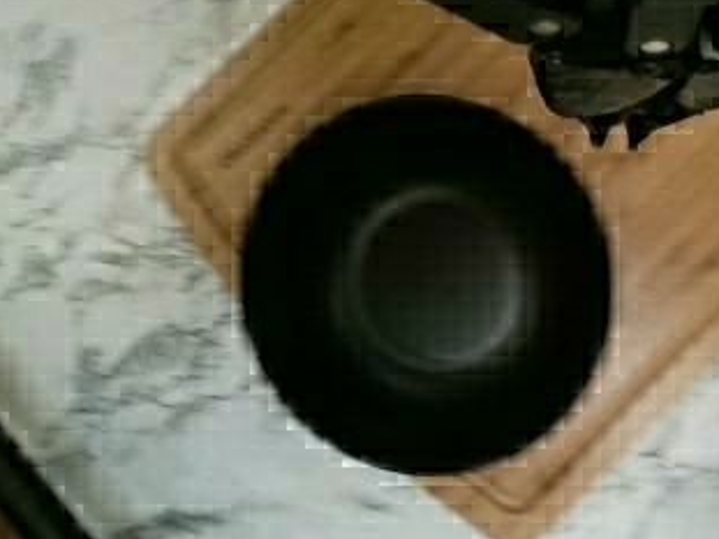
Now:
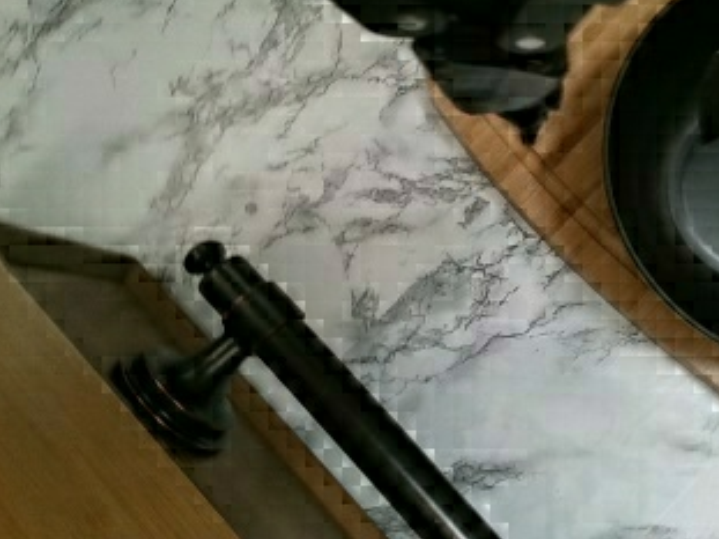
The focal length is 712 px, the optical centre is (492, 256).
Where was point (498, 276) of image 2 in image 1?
[211, 341]
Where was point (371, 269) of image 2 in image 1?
[99, 327]
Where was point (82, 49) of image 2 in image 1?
out of view
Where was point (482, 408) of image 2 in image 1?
[191, 461]
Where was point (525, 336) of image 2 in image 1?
[233, 398]
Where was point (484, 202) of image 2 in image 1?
[203, 271]
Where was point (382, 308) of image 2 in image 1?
[107, 364]
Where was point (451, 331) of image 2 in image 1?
[167, 390]
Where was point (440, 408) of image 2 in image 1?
[153, 459]
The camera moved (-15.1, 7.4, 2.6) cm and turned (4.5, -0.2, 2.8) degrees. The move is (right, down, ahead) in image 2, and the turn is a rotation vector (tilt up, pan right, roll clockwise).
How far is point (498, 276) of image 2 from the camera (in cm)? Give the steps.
Same point in image 1: (211, 341)
Lens distortion: small
Without the rotation = (211, 341) rotated by (-4.5, 0.2, -2.8) degrees = (216, 412)
Disparity in x = 216 - 498 = -282 px
Pixels from centre = 216 - 492 = -276 px
Depth = (focal length * move right - pixels from centre * move ahead) / disparity = (712 * (-15.1) - (-276) * 2.6) / (-282) = (-10751.2 - (-717.6)) / (-282) = -10033.6 / (-282) = 35.6 cm
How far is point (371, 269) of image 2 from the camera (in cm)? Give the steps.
Same point in image 1: (99, 327)
Lens distortion: small
Without the rotation = (99, 327) rotated by (-4.5, 0.2, -2.8) degrees = (103, 403)
Disparity in x = 103 - 371 = -268 px
Pixels from centre = 103 - 492 = -389 px
Depth = (focal length * move right - pixels from centre * move ahead) / disparity = (712 * (-15.1) - (-389) * 2.6) / (-268) = (-10751.2 - (-1011.4)) / (-268) = -9739.8 / (-268) = 36.3 cm
